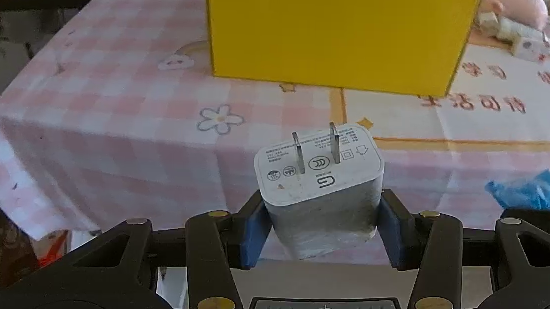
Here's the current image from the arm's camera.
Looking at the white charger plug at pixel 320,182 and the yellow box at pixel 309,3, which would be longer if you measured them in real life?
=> the yellow box
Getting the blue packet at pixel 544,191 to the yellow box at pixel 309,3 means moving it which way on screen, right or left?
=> left
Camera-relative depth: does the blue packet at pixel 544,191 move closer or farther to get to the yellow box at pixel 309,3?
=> farther
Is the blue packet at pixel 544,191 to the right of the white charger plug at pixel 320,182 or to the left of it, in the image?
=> right
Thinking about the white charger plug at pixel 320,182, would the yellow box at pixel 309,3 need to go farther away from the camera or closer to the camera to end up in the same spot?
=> closer
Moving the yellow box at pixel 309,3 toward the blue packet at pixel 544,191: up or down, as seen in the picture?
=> down
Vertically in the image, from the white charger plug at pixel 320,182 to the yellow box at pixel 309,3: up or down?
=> up
